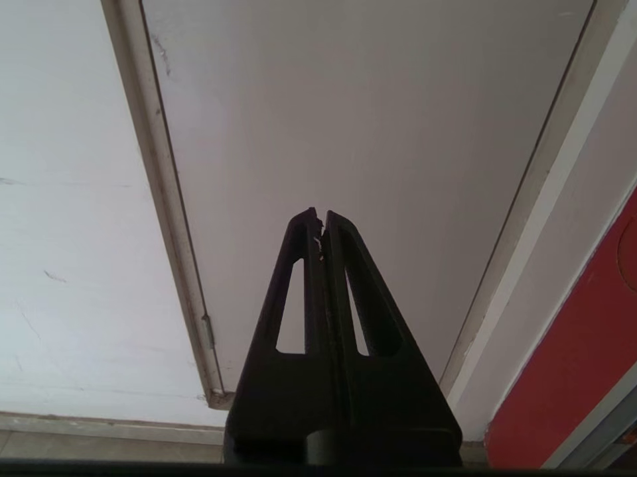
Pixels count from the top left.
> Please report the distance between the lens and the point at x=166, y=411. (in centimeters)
104.9
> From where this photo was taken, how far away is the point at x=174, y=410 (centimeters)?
104.2
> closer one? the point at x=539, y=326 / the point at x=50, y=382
point at x=539, y=326
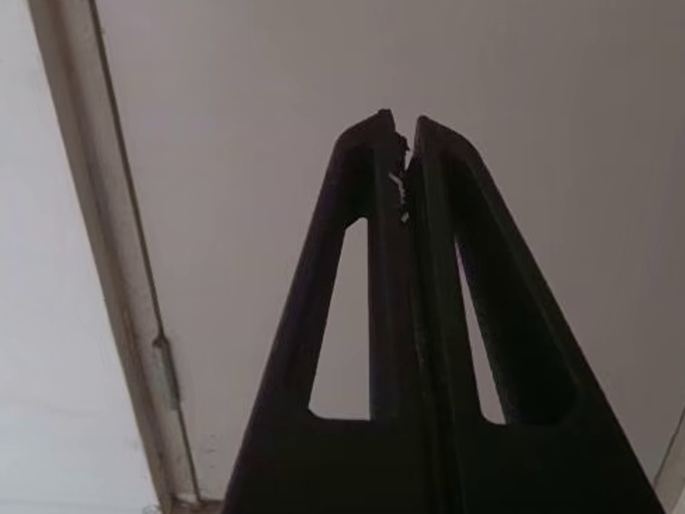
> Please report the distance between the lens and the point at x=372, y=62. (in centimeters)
63.8
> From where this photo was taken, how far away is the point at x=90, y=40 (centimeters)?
64.0
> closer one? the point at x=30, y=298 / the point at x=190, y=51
point at x=190, y=51
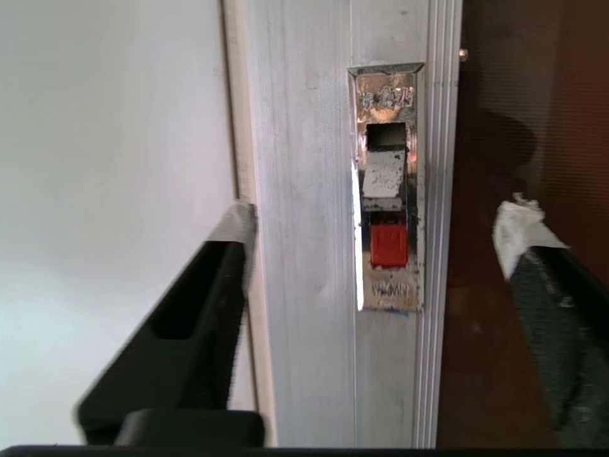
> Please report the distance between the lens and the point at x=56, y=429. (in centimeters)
56.5
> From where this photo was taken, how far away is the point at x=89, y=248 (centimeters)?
47.3
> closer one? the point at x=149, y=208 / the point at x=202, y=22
point at x=202, y=22
